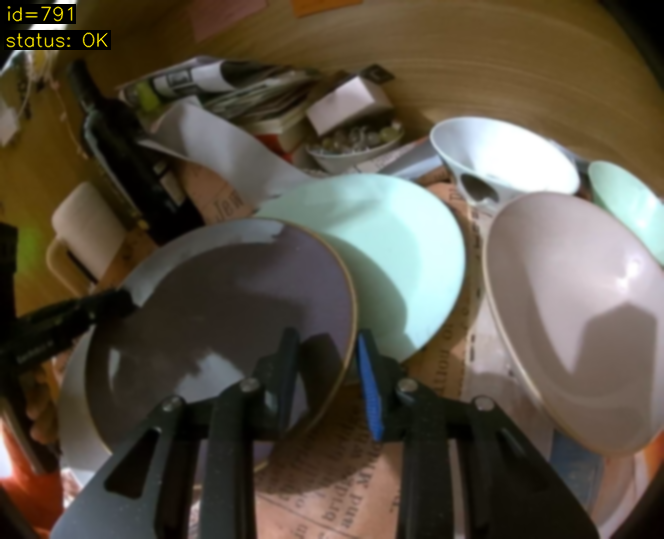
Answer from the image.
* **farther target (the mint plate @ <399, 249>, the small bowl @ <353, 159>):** The small bowl.
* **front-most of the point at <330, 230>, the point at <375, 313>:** The point at <375, 313>.
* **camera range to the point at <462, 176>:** 6.3 inches.
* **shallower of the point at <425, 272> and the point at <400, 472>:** The point at <400, 472>.
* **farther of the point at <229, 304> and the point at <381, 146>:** The point at <381, 146>.
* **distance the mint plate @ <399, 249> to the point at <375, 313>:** 2.2 inches.
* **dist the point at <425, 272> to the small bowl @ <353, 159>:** 5.3 inches.
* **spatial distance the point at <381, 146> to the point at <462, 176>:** 3.5 inches.
